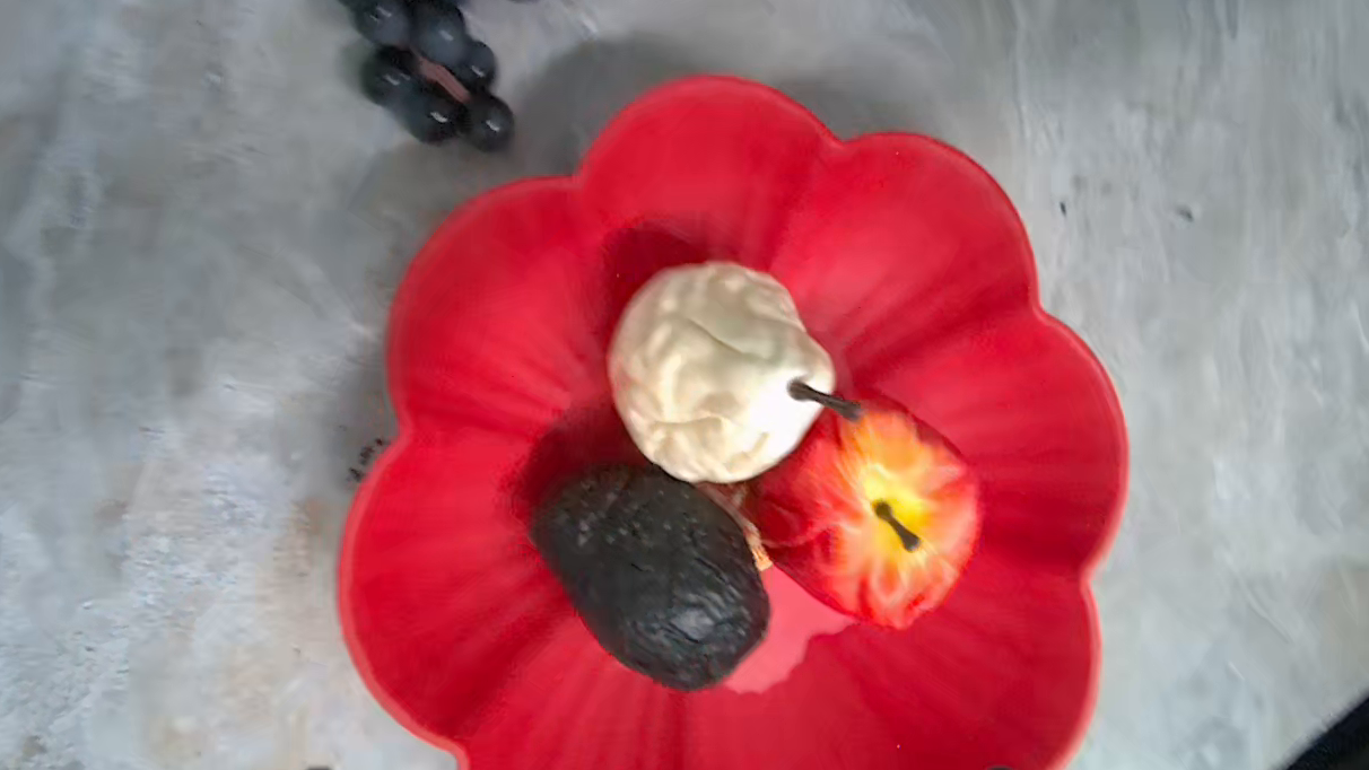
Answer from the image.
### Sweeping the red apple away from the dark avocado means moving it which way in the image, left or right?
right

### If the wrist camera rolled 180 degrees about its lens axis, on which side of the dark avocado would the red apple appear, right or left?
left

